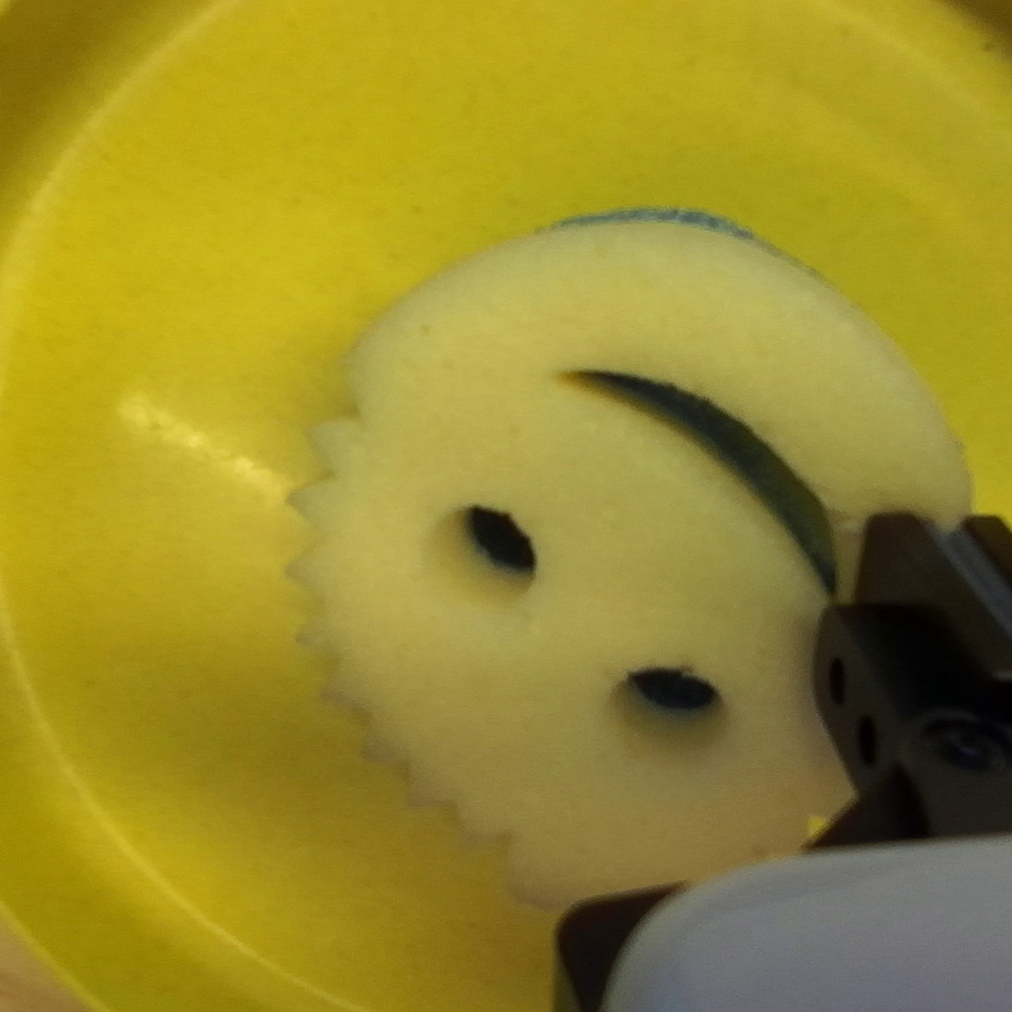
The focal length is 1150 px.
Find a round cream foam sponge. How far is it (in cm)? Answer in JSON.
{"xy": [601, 519], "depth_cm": 16.2}
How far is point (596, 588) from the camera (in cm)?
16.7
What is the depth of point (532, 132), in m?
0.188
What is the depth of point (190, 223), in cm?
19.7
